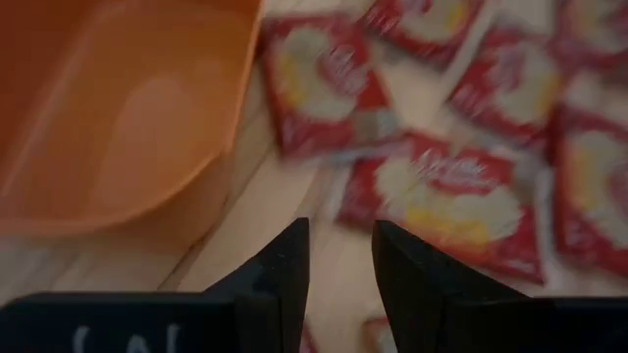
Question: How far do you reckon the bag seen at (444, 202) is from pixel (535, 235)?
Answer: roughly 2.9 in

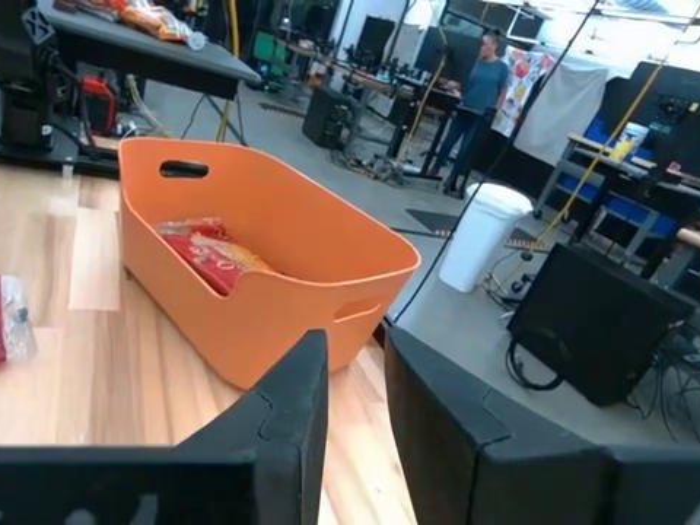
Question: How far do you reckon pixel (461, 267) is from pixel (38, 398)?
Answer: roughly 104.7 in

